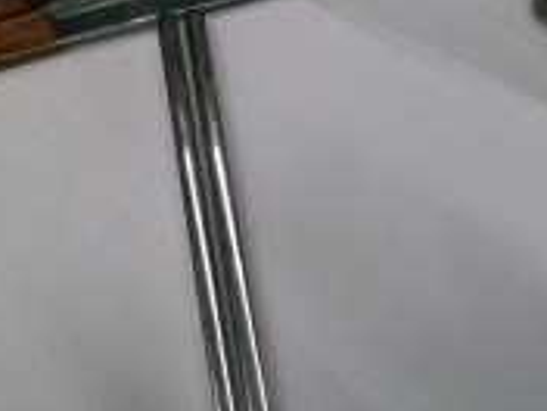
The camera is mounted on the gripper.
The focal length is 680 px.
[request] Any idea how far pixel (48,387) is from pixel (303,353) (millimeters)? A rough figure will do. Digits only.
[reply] 55
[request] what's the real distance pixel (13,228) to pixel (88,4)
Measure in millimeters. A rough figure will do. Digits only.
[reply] 90
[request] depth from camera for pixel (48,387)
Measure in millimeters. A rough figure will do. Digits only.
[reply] 143
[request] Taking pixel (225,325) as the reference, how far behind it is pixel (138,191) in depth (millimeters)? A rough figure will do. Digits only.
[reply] 25
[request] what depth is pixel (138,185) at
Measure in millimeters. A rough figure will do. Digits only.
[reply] 177
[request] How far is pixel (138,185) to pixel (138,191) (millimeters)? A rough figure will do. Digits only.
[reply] 2
